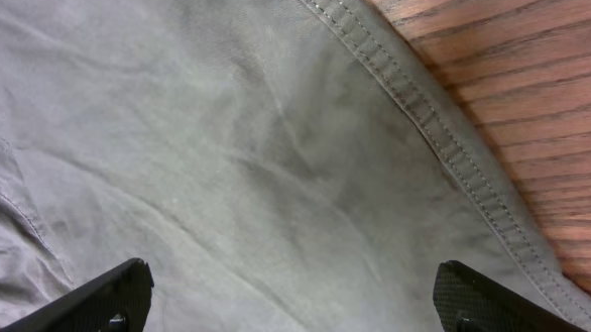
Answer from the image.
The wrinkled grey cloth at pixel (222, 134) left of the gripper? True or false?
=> true
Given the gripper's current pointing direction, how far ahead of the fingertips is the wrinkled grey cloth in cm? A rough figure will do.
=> 9 centimeters
